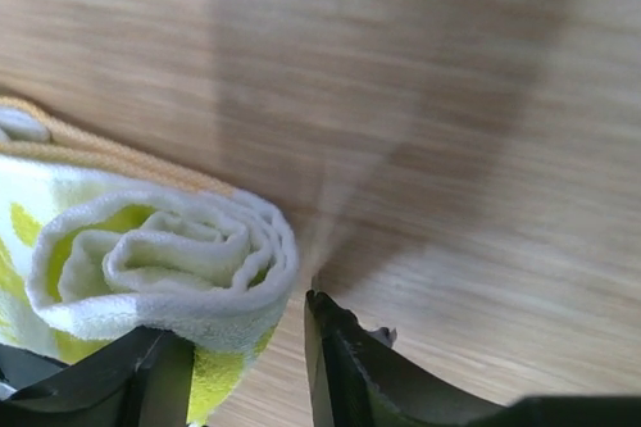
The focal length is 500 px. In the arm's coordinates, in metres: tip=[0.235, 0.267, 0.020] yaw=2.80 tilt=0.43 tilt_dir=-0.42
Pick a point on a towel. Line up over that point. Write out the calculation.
Towel: at (82, 240)
Spot straight below the gripper: (250, 294)
Offset right in the image ≈ -0.045 m
Offset up in the image ≈ 0.017 m
Image right, in the arm's axes = (cos(yaw), sin(yaw)) = (cos(2.80), sin(2.80)) = (-0.942, 0.335)
Image up, in the arm's axes = (-sin(yaw), cos(yaw)) = (-0.335, -0.942)
Move = offset right * image right + offset up * image up = -0.045 * (-0.942, 0.335) + 0.017 * (-0.335, -0.942) = (0.037, -0.031) m
Goal = tip + move = (0.235, 0.267) + (0.037, -0.031) = (0.272, 0.236) m
Distance to move = sqrt(0.037^2 + (-0.031)^2) = 0.048 m
Lined up before the move (within 0.02 m)? 0.048 >= 0.02, so no
